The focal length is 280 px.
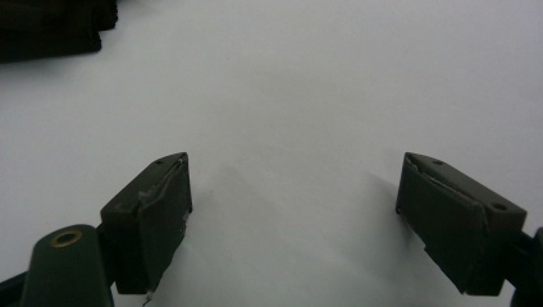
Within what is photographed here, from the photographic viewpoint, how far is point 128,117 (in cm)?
12.6

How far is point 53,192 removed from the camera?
4.28 inches

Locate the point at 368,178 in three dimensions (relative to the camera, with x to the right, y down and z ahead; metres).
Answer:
(0.039, 0.010, 0.112)

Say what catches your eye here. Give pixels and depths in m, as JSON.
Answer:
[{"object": "black glove", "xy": [51, 24], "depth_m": 0.138}]

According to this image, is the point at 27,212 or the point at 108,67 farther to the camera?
the point at 108,67

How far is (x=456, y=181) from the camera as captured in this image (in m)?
0.072

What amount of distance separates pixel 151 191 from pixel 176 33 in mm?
117

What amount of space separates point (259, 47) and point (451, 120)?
100 mm

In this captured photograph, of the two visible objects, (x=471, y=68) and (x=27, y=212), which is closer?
(x=27, y=212)

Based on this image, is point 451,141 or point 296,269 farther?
point 451,141

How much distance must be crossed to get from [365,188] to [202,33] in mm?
117

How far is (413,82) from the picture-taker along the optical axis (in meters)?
0.137

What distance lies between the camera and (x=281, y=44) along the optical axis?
14.8cm

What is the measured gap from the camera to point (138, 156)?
0.381 feet

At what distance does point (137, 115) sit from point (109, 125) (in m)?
0.013

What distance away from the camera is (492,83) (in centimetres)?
13.7

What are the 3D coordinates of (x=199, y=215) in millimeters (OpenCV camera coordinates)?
(-27, 23, 105)

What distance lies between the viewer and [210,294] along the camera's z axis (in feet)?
0.304
